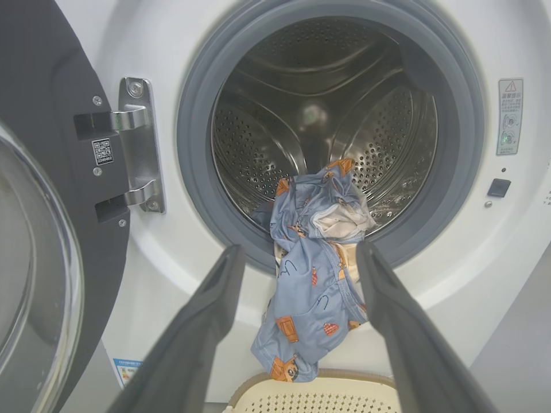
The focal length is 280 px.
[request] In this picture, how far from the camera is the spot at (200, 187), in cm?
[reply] 30.8 centimeters
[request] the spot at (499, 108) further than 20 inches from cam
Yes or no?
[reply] no
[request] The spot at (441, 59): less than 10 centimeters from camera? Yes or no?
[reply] no
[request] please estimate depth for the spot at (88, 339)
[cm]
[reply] 25.9 centimeters
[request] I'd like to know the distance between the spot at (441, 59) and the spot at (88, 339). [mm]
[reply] 403 millimeters
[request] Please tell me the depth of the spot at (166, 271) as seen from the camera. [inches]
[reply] 13.6 inches
